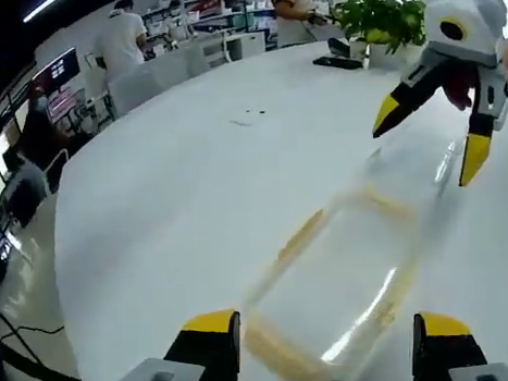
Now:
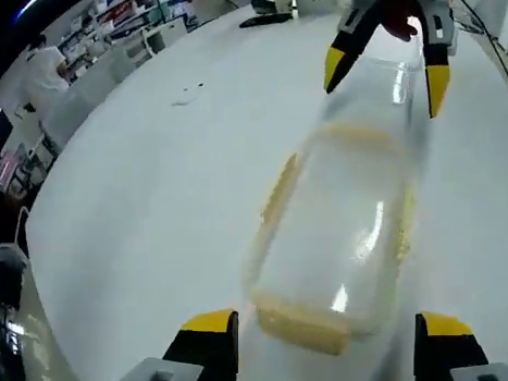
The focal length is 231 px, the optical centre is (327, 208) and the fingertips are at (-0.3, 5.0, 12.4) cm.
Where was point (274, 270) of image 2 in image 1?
[276, 302]
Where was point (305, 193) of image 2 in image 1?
[321, 247]
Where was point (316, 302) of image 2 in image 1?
[301, 340]
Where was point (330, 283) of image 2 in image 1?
[317, 328]
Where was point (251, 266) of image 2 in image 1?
[255, 291]
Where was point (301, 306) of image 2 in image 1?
[287, 339]
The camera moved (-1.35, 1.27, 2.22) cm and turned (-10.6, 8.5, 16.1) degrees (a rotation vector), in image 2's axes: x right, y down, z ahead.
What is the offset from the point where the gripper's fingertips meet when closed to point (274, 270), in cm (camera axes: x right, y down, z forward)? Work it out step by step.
In image 1: (276, 302)
Lens distortion: small
Corrected for the turn = (276, 302) rotated by (10.6, -8.5, -16.1) degrees = (265, 273)
Parallax in x = 265 - 274 = -9 px, too small to triangulate
Depth ≈ 16.6 cm
Right of the camera ≈ -4.0 cm
Down from the camera ≈ 4.6 cm
From the fingertips = (right, down, depth) - fingertips = (-4.0, 4.6, 16.6) - (-0.3, 5.0, 12.4) = (-3.7, -0.4, 4.2) cm
Would the fingertips close on that exact spot? no
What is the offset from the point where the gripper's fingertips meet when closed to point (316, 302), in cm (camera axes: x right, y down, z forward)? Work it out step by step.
In image 1: (301, 340)
Lens distortion: too large to triangulate
Depth ≈ 15.4 cm
Right of the camera ≈ -0.8 cm
Down from the camera ≈ 6.7 cm
From the fingertips = (right, down, depth) - fingertips = (-0.8, 6.7, 15.4) - (-0.3, 5.0, 12.4) = (-0.5, 1.7, 3.0) cm
Would the fingertips close on that exact spot? no
